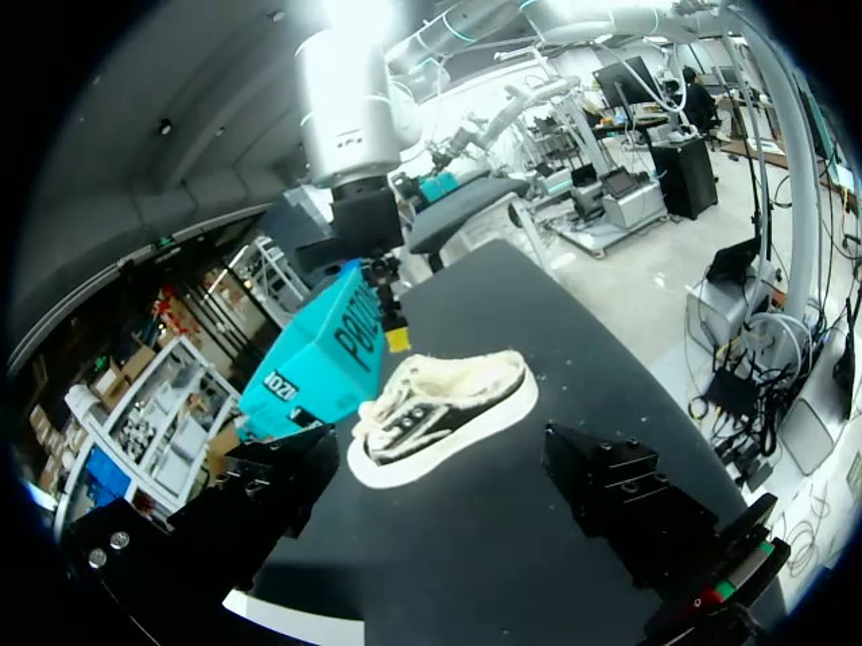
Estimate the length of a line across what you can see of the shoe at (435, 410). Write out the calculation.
Physical span ≈ 12.5 cm
Endpoints: (406, 359), (458, 450)
Span in pixels = sqrt((458 - 406)^2 + (450 - 359)^2) = 105 px
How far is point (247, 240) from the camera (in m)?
4.007
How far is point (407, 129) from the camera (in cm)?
27.2
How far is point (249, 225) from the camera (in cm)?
407.6
